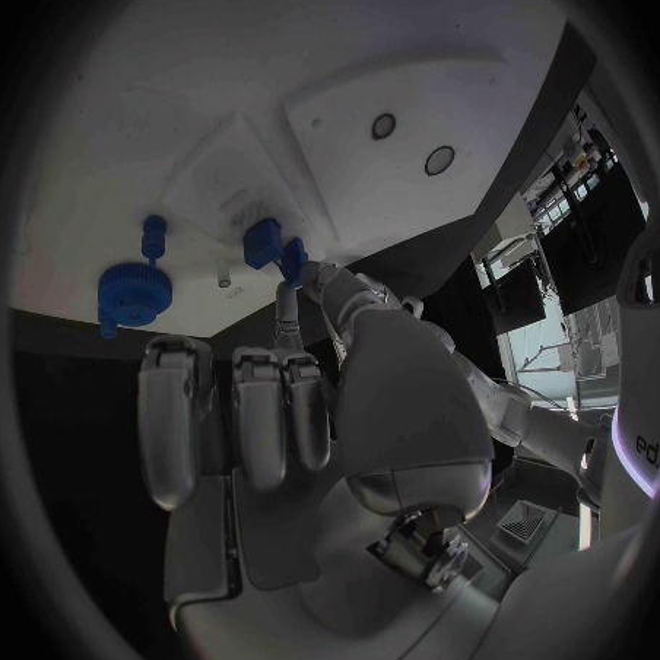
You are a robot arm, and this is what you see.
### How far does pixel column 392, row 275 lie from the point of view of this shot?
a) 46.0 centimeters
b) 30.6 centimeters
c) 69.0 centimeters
b

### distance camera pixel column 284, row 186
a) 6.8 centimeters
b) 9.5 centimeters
b

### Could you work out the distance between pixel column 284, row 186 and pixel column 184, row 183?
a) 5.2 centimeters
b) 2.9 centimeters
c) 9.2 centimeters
a

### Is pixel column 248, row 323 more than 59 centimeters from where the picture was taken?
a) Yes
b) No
b

